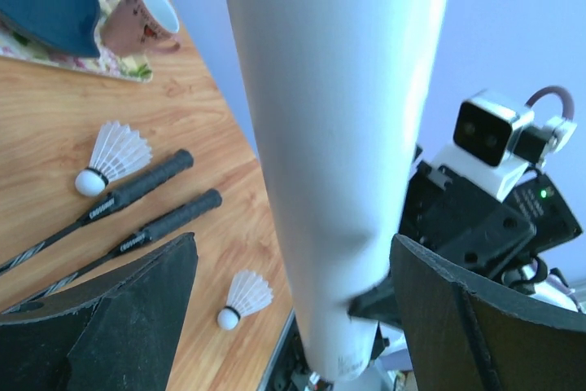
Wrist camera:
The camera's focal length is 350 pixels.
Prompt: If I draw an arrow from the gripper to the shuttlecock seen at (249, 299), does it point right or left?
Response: left

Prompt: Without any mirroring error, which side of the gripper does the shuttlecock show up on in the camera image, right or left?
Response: left

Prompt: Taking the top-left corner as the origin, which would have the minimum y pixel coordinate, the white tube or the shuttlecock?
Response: the white tube

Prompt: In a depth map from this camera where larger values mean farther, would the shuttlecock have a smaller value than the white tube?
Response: no

